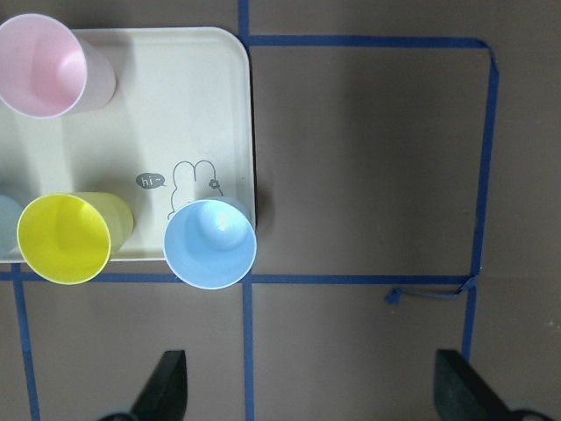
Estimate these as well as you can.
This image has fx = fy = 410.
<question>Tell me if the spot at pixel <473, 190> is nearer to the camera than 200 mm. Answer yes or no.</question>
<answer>No.</answer>
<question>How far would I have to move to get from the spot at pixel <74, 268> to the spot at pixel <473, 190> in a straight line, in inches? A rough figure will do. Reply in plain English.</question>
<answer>The distance of the spot at pixel <74, 268> from the spot at pixel <473, 190> is about 15 in.</answer>
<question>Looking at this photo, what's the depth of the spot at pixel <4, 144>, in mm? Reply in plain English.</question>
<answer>Seen from the camera, the spot at pixel <4, 144> lies at a depth of 389 mm.</answer>
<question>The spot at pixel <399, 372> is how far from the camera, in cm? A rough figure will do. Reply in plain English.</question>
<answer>The spot at pixel <399, 372> sits 45 cm from the camera.</answer>
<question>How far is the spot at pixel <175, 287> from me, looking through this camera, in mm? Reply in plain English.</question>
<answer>Relative to the camera, the spot at pixel <175, 287> sits at a depth of 426 mm.</answer>
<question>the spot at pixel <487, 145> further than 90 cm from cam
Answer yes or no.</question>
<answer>No.</answer>
